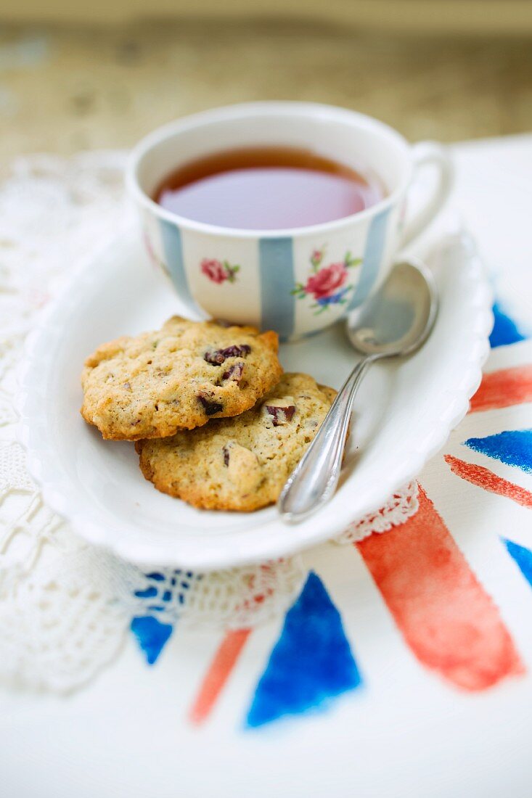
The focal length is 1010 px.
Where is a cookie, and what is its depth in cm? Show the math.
Pixel: (177, 378)
Edge pixels: (83, 400), (276, 354)
Span in pixels = sqrt((276 - 83)^2 + (400 - 354)^2) = 198 px
Actual span ≈ 7.1 cm
Distance = focal length * actual span / span in pixels = 1010 * 7.1 / 198 = 36.2 cm
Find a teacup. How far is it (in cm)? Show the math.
Pixel: (295, 255)
Edge pixels: (144, 231), (445, 198)
Span in pixels = sqrt((445 - 144)^2 + (231 - 198)^2) = 303 px
Actual span ≈ 12.1 cm
Distance = focal length * actual span / span in pixels = 1010 * 12.1 / 303 = 40.3 cm
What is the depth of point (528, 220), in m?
0.495
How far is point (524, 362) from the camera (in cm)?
41.1
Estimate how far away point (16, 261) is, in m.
0.488
